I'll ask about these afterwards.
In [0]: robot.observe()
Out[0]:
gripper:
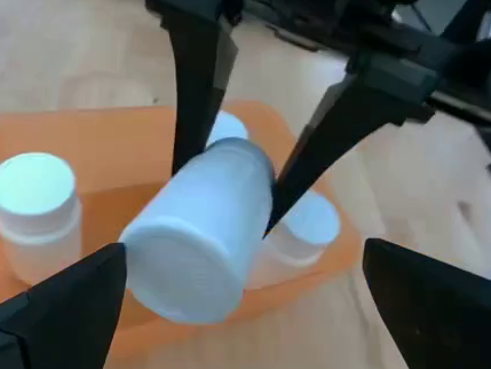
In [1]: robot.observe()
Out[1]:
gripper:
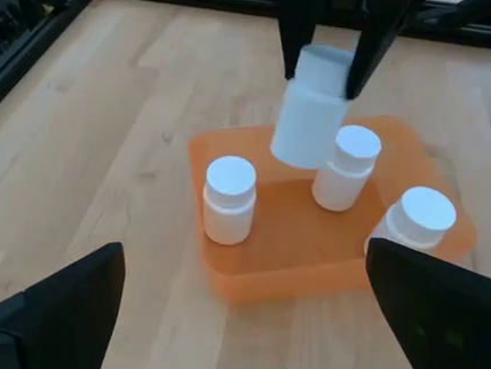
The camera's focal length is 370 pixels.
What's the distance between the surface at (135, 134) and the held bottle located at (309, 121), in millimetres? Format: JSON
{"result_mm": 218}
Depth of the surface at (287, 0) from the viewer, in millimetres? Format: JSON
{"result_mm": 202}
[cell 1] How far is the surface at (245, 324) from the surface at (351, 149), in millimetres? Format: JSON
{"result_mm": 153}
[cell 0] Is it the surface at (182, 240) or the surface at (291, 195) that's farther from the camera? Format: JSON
{"result": "surface at (291, 195)"}
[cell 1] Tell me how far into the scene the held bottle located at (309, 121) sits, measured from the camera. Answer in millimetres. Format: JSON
{"result_mm": 221}
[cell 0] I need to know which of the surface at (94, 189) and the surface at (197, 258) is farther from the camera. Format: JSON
{"result": "surface at (94, 189)"}
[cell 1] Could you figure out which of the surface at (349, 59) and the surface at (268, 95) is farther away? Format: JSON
{"result": "surface at (268, 95)"}
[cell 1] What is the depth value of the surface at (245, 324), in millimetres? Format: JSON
{"result_mm": 272}
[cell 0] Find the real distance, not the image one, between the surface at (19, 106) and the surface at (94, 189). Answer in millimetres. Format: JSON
{"result_mm": 99}
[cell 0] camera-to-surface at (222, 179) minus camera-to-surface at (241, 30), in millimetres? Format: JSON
{"result_mm": -326}
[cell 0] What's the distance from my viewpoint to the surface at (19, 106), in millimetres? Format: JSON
{"result_mm": 270}
